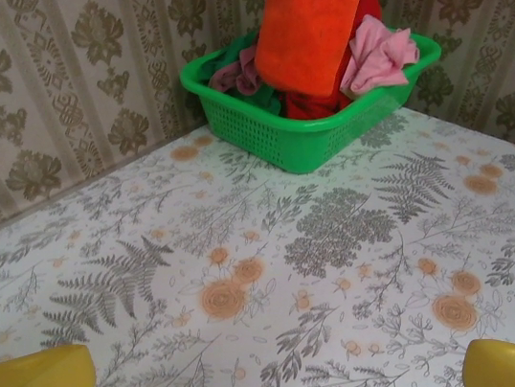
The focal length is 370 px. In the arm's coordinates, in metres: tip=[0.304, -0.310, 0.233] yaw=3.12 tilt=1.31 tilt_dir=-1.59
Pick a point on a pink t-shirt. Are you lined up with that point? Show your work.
Pink t-shirt: pixel (377, 55)
Going straight down, the gripper lands: below the image
Offset right in the image ≈ 0.125 m
Offset up in the image ≈ 0.424 m
Image right, in the arm's axes = (cos(yaw), sin(yaw)) = (cos(3.12), sin(3.12)) = (-1.000, 0.022)
Image up, in the arm's axes = (-sin(yaw), cos(yaw)) = (-0.022, -1.000)
Move = offset right × image right + offset up × image up = 0.125 × (-1.000, 0.022) + 0.424 × (-0.022, -1.000) = (-0.134, -0.421) m
Goal = tip + move = (0.304, -0.310) + (-0.134, -0.421) = (0.170, -0.731) m
Length of the move = √((-0.134)² + (-0.421)²) = 0.442 m
Lined up (within 0.02 m)? 0.442 ≥ 0.02, so no
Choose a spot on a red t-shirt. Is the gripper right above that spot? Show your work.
Red t-shirt: pixel (310, 106)
Going straight down, the gripper lands: below the image
Offset right in the image ≈ 0.046 m
Offset up in the image ≈ 0.423 m
Image right, in the arm's axes = (cos(yaw), sin(yaw)) = (cos(3.12), sin(3.12)) = (-1.000, 0.022)
Image up, in the arm's axes = (-sin(yaw), cos(yaw)) = (-0.022, -1.000)
Move = offset right × image right + offset up × image up = 0.046 × (-1.000, 0.022) + 0.423 × (-0.022, -1.000) = (-0.055, -0.422) m
Goal = tip + move = (0.304, -0.310) + (-0.055, -0.422) = (0.249, -0.732) m
Length of the move = √((-0.055)² + (-0.422)²) = 0.426 m
Lined up (within 0.02 m)? 0.426 ≥ 0.02, so no
